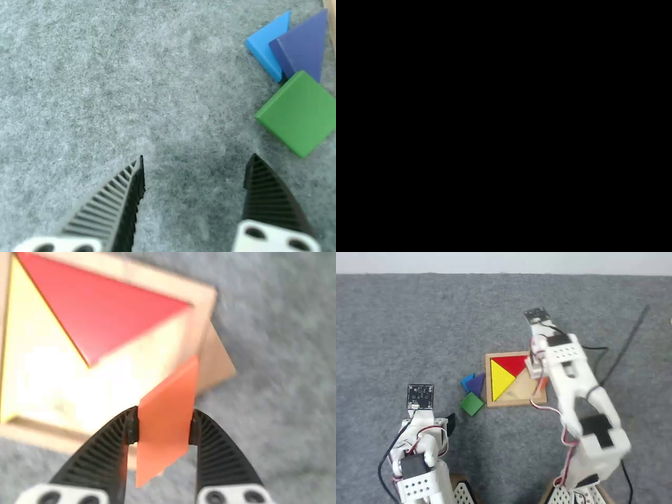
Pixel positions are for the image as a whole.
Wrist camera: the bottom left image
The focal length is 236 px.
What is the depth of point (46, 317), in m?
0.138
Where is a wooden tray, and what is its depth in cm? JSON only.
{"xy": [203, 309], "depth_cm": 13.4}
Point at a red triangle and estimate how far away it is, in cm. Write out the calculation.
Pixel: (99, 312)
Edges: (80, 352), (104, 277)
Size in pixels = sqrt((104 - 80)^2 + (352 - 277)^2) = 79 px
Actual size: about 4.6 cm
Depth = focal length * actual size / size in pixels = 236 * 4.6 / 79 = 13.7 cm
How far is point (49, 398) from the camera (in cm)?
15.5
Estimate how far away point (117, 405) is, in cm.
15.7
